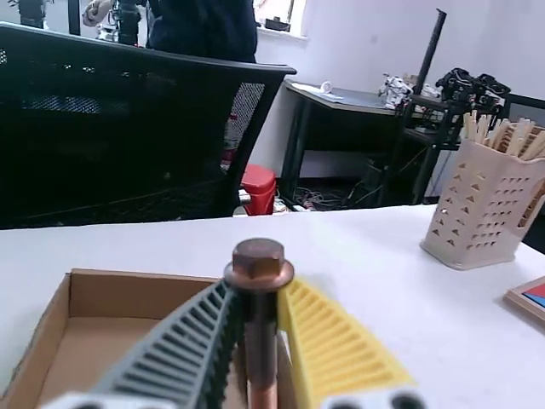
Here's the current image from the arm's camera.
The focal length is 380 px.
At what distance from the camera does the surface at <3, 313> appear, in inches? About 12 in from the camera.
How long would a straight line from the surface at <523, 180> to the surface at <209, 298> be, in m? 0.45 m
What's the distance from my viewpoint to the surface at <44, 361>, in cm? The surface at <44, 361> sits about 26 cm away.
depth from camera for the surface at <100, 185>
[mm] Close to 651 mm.
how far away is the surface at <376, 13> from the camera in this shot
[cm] The camera is 215 cm from the surface at <376, 13>.
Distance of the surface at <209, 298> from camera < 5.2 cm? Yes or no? no
